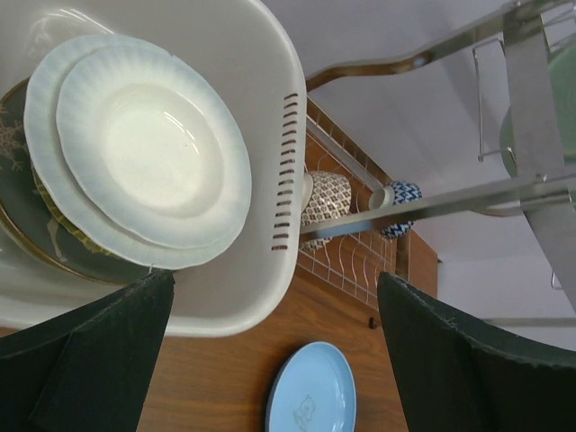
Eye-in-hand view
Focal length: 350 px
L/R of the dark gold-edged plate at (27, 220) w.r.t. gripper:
Left.
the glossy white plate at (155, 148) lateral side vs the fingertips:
Left.
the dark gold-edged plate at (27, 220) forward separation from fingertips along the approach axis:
98 mm.
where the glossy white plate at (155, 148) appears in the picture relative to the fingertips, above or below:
Above.
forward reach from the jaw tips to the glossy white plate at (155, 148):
177 mm.
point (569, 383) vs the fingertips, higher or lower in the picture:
Lower.
